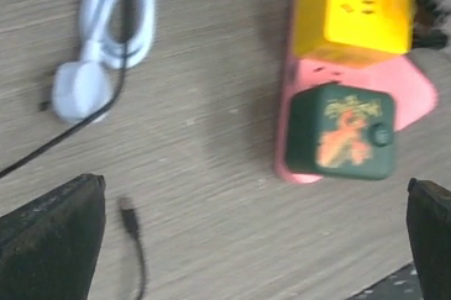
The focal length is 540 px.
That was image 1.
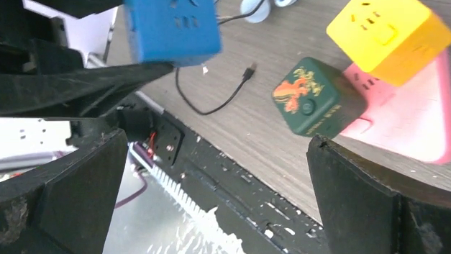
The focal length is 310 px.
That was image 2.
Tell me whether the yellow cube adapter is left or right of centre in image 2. right
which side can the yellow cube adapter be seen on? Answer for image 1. right
